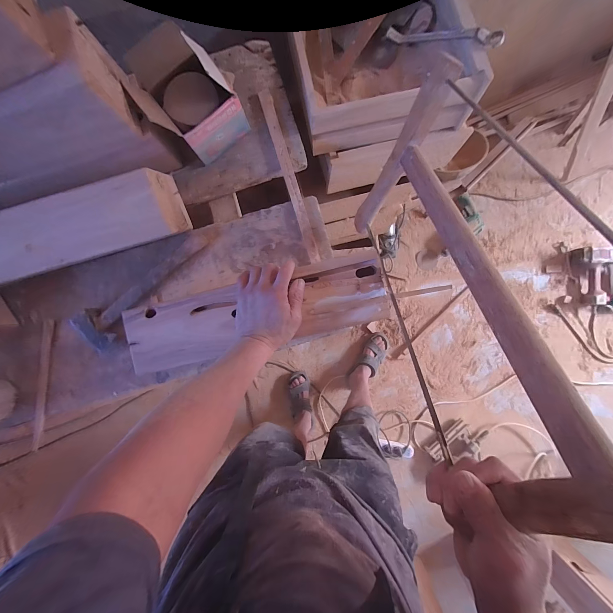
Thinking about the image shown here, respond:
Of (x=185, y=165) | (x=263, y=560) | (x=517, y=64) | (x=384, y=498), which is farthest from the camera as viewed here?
(x=517, y=64)

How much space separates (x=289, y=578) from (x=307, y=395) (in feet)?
3.181

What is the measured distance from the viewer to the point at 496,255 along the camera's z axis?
1227mm

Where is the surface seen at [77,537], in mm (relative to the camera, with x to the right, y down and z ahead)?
(-141, 142, 164)

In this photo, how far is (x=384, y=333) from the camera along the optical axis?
1248 millimetres

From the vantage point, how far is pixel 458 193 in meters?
1.207

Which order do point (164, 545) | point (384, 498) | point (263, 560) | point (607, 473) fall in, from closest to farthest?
point (607, 473), point (164, 545), point (263, 560), point (384, 498)

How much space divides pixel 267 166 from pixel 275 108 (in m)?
0.126

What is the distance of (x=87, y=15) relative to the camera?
597 mm

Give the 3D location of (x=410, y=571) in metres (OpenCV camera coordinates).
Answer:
(0.168, 0.428, 0.432)

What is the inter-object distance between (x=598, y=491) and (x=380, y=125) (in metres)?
0.666

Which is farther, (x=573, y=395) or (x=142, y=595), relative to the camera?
(x=573, y=395)

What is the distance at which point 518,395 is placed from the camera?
1235 mm

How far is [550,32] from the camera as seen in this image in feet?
3.111

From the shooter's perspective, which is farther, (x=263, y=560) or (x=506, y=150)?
(x=506, y=150)

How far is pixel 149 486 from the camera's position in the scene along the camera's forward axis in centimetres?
20.7

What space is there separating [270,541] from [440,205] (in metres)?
0.433

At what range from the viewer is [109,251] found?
1.869ft

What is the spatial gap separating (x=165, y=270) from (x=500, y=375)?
1.414 meters

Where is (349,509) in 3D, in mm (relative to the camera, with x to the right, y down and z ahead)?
(68, 318, 419)

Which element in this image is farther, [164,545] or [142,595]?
[164,545]

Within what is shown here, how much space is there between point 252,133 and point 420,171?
0.410 m

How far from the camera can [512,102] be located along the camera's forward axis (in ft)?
3.780
